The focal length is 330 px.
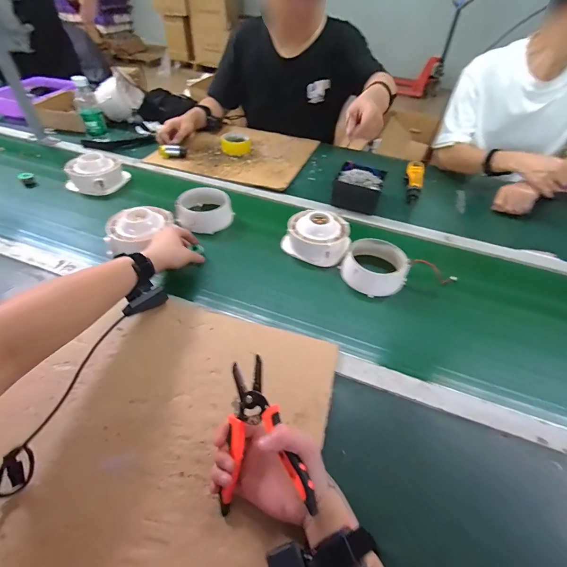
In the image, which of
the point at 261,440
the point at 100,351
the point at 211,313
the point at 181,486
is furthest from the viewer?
the point at 211,313

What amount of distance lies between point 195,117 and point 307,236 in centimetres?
67.4

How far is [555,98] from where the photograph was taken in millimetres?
917

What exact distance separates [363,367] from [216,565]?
309 millimetres

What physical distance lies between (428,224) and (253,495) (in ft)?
2.511

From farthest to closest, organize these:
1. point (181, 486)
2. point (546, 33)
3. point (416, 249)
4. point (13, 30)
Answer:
point (13, 30)
point (546, 33)
point (416, 249)
point (181, 486)

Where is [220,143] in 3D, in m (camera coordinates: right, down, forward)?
(-0.205, -0.455, 1.061)

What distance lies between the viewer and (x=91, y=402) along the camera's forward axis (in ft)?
1.445

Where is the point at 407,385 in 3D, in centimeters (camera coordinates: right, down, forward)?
(19.1, 15.7, 50.3)

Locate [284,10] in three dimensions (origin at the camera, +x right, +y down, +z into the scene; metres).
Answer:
(0.002, -0.785, 0.940)

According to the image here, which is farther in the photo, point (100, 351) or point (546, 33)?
point (546, 33)

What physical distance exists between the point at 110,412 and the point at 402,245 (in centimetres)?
64.5

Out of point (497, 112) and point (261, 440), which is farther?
point (497, 112)

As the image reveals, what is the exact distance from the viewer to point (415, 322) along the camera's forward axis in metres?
0.627

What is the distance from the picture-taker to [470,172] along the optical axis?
1.007m

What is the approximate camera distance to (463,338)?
0.601 metres

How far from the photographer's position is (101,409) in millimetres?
435

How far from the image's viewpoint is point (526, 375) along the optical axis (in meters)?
0.544

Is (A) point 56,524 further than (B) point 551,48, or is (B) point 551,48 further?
(B) point 551,48

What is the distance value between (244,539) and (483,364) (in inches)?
18.07

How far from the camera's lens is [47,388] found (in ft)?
1.471

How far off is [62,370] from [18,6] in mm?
1317

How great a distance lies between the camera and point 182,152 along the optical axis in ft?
3.228
